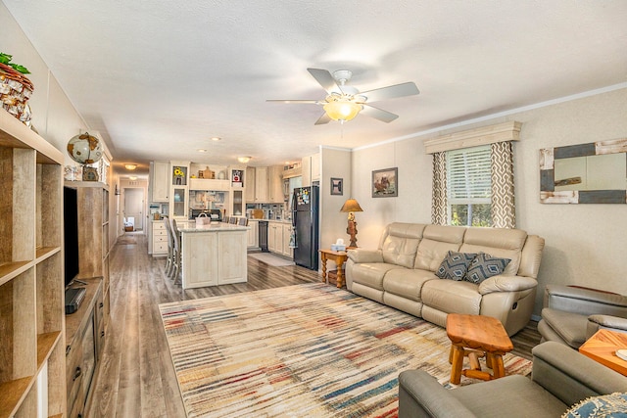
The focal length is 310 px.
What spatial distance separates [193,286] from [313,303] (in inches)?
79.3

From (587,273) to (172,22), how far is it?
14.1 feet

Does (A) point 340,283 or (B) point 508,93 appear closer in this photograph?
(B) point 508,93

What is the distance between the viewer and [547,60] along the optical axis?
8.04ft

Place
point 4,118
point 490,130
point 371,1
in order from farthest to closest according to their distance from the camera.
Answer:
point 490,130 > point 371,1 > point 4,118

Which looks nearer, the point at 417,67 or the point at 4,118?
the point at 4,118

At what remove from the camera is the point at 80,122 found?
396 centimetres

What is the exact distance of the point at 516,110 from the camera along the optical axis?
3.68 metres

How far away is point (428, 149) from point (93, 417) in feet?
15.3

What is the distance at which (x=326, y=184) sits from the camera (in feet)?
19.9

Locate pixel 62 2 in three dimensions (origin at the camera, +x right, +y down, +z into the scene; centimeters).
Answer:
(-147, -121, 178)

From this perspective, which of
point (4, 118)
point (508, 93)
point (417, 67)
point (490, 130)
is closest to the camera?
point (4, 118)

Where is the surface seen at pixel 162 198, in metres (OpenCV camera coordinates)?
(-3.92, -0.28, 7.91)

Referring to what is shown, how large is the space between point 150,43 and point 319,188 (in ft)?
13.5

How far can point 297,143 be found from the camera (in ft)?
18.6

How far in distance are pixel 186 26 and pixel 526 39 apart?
2.34m

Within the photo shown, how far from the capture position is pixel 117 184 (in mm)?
10648

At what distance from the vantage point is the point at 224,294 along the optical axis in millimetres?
4473

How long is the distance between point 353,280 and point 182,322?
2.27 m

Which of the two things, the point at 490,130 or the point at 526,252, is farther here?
the point at 490,130

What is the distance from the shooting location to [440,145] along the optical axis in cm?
441

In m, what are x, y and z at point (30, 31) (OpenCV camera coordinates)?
(-1.92, -1.21, 2.07)

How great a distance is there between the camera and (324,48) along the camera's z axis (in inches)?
90.0
